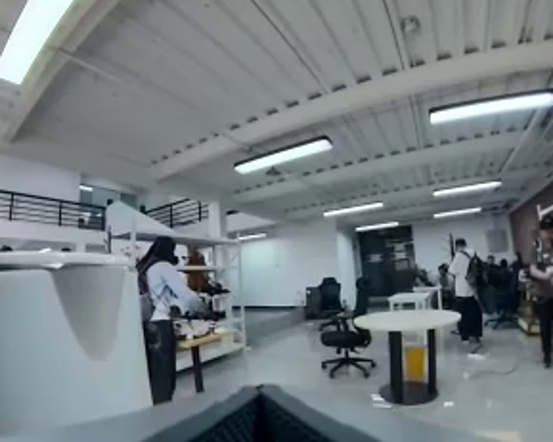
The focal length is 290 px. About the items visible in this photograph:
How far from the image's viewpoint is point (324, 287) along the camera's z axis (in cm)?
528.0

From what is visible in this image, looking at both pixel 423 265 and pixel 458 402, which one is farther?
pixel 423 265

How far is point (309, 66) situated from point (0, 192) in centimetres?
598.2

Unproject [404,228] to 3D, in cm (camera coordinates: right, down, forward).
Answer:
(245.2, 13.0, 529.9)

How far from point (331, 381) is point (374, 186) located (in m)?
3.423

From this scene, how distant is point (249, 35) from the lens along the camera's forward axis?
1868 mm

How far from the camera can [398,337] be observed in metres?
2.348

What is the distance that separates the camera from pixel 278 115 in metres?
2.894

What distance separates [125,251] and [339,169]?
3314 mm

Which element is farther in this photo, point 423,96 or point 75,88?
point 423,96

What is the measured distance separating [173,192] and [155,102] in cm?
190.4

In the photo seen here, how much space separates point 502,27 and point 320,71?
1.514 m

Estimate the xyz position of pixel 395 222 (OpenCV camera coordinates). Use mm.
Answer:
(2188, 22, 5145)

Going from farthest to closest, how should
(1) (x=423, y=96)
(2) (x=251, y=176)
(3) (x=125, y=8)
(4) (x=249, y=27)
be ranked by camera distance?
(2) (x=251, y=176) > (1) (x=423, y=96) > (4) (x=249, y=27) > (3) (x=125, y=8)

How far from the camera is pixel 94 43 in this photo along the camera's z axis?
1.660 m

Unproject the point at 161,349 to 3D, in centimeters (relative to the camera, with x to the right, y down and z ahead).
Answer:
(-86.9, 97.0, 197.3)

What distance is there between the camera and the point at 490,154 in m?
3.970

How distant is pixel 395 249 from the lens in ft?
17.556

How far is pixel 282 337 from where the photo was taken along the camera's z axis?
17.139 feet

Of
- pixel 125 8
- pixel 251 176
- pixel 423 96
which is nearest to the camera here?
pixel 125 8

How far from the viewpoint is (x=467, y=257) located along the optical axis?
391.7cm

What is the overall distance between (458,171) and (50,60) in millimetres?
5598

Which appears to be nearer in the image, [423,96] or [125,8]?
[125,8]
